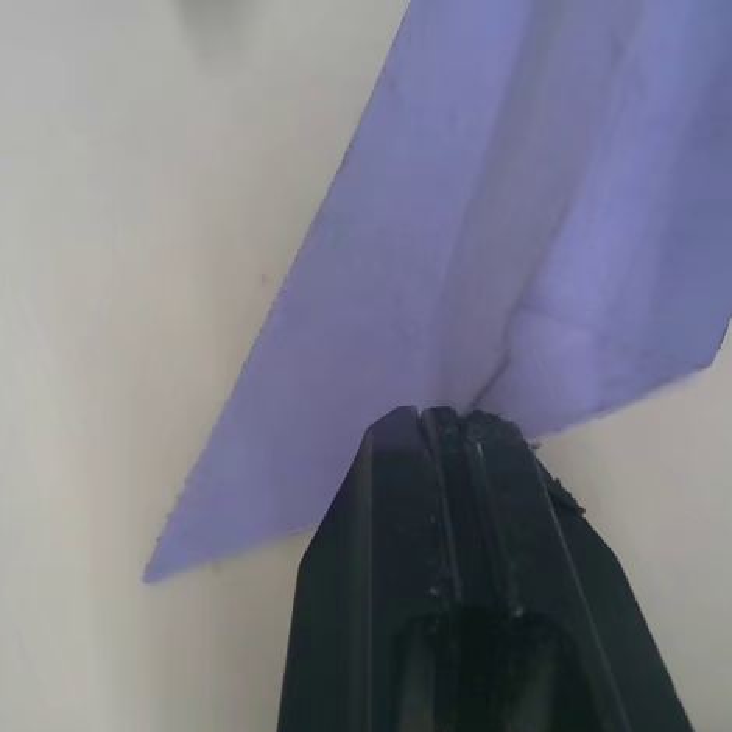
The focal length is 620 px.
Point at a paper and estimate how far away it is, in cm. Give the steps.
Location: (672, 117)
Edges: (324, 204), (686, 374)
Size in pixels = sqrt((686 - 324)**2 + (374 - 204)**2) = 400 px
Physical size ~ 7.2 cm
Distance from the camera = focal length * physical size / size in pixels = 620 * 7.2 / 400 = 11.2 cm
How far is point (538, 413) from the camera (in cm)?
10.2
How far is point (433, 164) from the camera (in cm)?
11.4
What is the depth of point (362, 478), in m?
0.07
